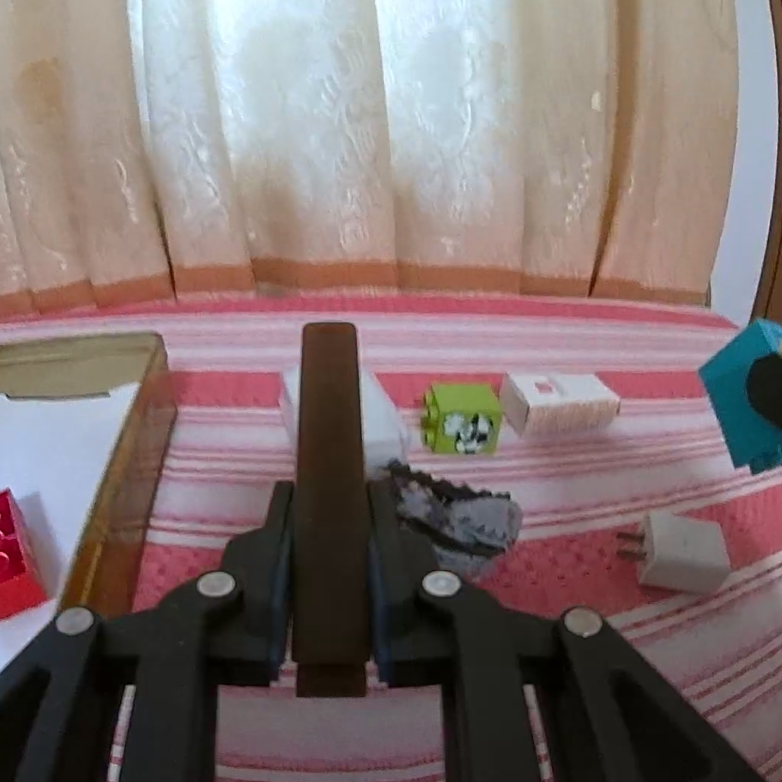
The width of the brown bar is 1.7 cm.
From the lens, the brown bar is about 8.2 cm away.
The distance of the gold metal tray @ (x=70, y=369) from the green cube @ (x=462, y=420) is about 26.0 cm.
